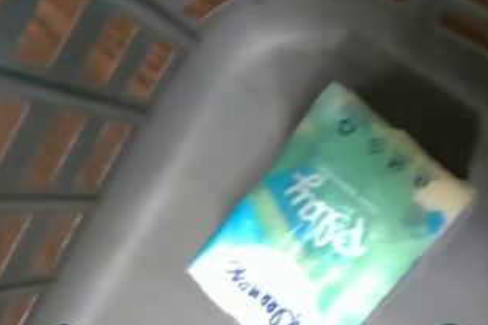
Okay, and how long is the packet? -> 7.4 centimetres.
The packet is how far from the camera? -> 14.1 centimetres.
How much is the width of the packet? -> 4.8 centimetres.
